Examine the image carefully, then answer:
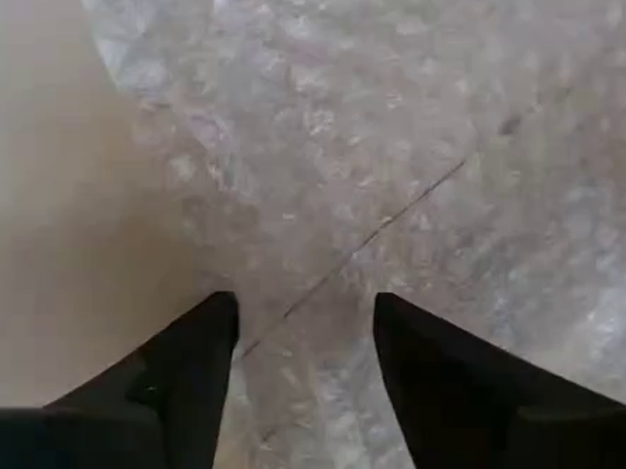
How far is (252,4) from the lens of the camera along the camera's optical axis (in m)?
0.092

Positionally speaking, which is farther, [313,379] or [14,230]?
[313,379]

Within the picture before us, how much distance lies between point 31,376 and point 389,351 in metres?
0.079

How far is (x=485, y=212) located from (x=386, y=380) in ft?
0.163

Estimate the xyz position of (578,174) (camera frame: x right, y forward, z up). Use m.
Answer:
(0.068, 0.125, 0.016)

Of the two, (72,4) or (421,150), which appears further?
(421,150)

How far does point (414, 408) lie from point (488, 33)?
0.084 m

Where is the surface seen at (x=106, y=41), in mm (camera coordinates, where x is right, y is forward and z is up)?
(-40, 85, 38)

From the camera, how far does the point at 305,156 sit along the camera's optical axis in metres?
0.103

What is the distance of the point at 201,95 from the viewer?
0.093 m

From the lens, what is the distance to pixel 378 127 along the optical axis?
0.106 meters

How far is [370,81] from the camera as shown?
103mm

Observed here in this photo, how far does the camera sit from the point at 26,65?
0.269 ft

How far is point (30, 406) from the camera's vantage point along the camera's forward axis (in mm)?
97

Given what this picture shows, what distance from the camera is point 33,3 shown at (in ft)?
0.263

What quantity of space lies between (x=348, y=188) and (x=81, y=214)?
5.9 centimetres

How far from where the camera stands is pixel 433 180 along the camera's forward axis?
113mm

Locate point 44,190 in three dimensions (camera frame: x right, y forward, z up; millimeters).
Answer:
(-55, 88, 9)

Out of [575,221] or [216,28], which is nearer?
[216,28]

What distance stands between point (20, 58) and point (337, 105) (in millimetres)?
65

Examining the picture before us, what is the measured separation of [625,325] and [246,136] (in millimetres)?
124
